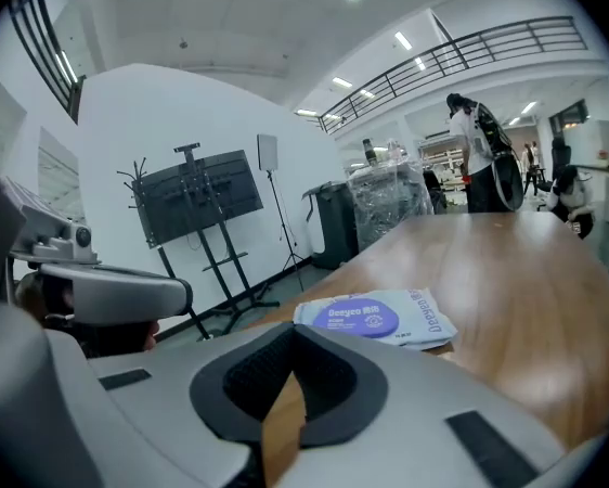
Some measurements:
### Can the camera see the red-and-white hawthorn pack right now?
no

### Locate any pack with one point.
376,318

